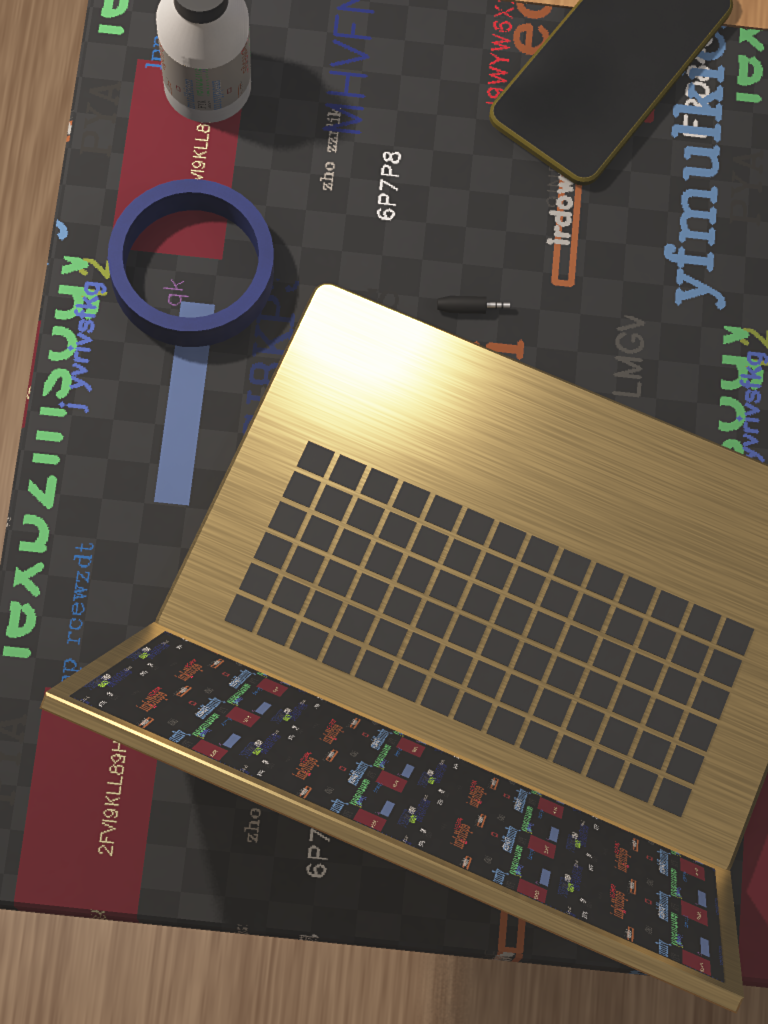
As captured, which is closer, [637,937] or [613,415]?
[637,937]

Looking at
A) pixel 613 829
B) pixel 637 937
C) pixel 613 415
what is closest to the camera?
pixel 637 937

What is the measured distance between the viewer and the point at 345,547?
3.816ft

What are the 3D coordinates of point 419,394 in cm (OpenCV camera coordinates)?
(2.0, -6.5, 119.2)

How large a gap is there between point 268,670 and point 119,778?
9.7cm

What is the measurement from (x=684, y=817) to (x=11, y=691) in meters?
0.363

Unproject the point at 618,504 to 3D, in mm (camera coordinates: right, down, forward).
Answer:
(129, -4, 1178)

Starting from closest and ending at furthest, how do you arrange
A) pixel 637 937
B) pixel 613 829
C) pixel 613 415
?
pixel 637 937, pixel 613 829, pixel 613 415

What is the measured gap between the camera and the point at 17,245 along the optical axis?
212.2 cm

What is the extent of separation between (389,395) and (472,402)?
4.6cm

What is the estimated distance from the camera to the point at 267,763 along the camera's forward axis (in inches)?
38.41

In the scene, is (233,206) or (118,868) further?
(233,206)

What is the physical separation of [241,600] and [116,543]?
0.257ft

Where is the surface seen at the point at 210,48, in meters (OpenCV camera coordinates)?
(-0.095, -0.253, 1.174)

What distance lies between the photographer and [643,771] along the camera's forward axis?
1134 mm

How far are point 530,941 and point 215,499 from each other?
290mm

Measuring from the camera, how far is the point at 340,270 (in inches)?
48.22

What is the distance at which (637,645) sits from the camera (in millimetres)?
1155

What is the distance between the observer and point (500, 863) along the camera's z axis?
3.179 ft

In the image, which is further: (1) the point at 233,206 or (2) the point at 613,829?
(1) the point at 233,206

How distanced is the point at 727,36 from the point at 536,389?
0.852ft

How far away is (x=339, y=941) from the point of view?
112.7 cm

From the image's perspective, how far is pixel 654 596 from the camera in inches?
45.79
